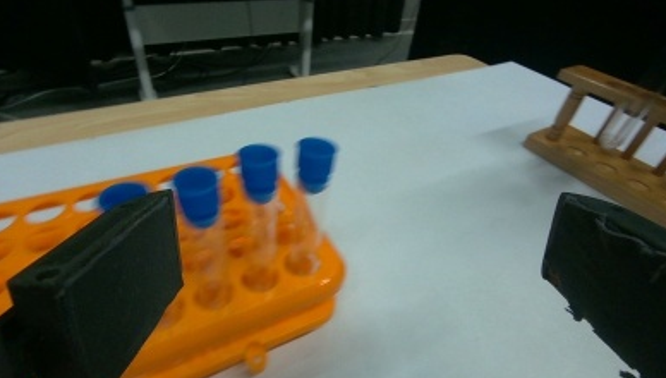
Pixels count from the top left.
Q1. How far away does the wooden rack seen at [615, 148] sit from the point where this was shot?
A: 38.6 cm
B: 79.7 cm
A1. A

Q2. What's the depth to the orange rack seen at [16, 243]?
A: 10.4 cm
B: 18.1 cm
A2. B

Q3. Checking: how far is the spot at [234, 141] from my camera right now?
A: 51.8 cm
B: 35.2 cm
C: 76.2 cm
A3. B

